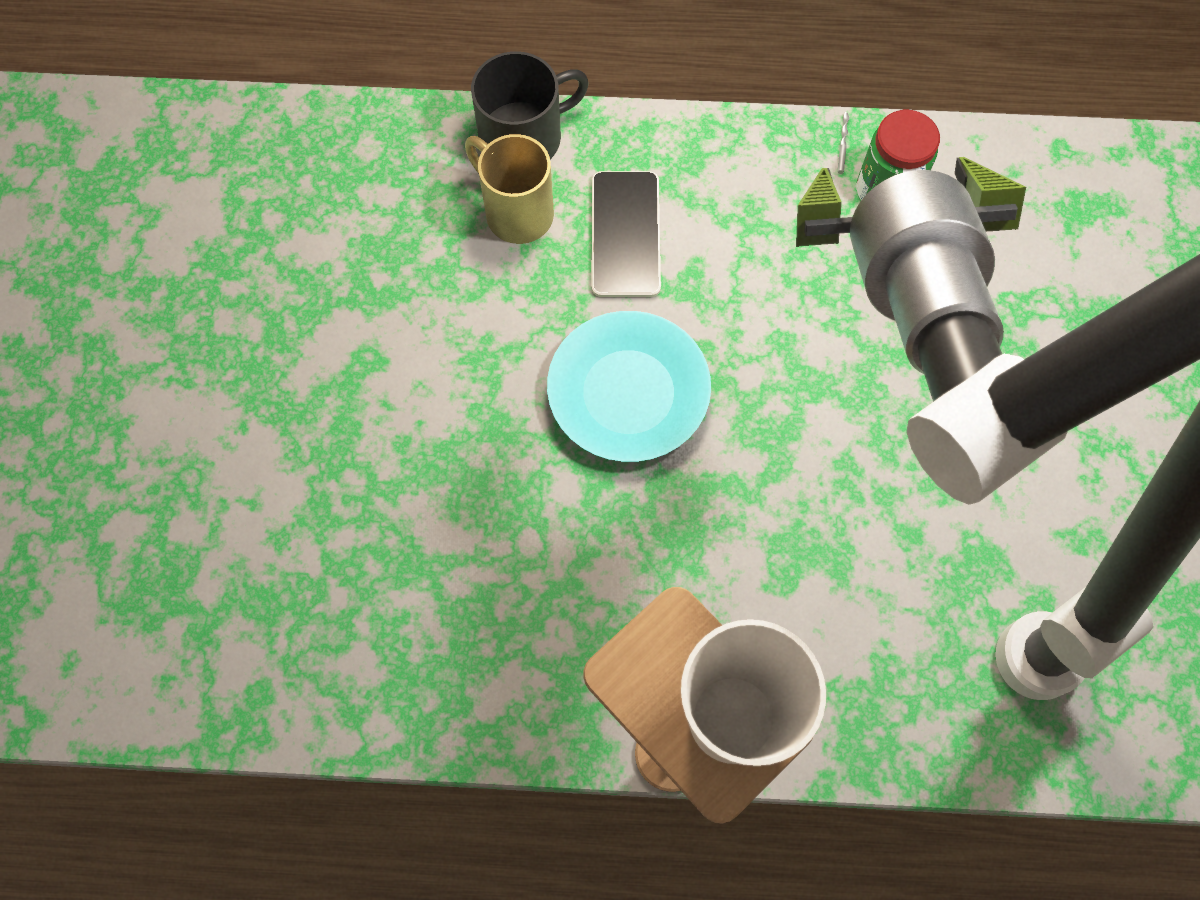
Is the phone @ 625,234 more in the foreground than the cup @ 752,693?

no

Say the depth of the mug @ 514,174.

Approximately 123 centimetres.

What's the range from the camera to pixel 1090,669?

That's 93 centimetres.

Tell me the distance from the camera to pixel 611,351.

119 centimetres, roughly.

Find the distance between pixel 820,648 and the camera.

109 centimetres.

Hey, which is nearer the camera, pixel 686,543 or pixel 1063,353?

Pixel 1063,353 is nearer.

